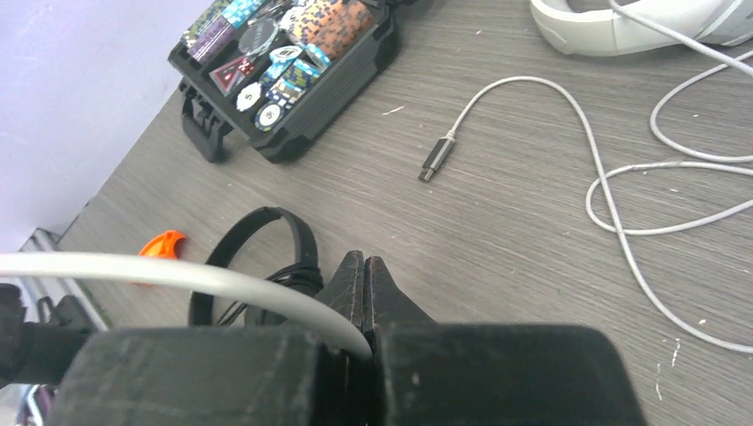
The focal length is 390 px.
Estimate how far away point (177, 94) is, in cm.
63.0
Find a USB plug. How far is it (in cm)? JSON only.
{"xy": [443, 148], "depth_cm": 35.1}
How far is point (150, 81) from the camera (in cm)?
67.6
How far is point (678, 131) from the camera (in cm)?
28.3
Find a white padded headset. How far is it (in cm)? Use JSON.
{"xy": [594, 33], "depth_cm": 29.5}
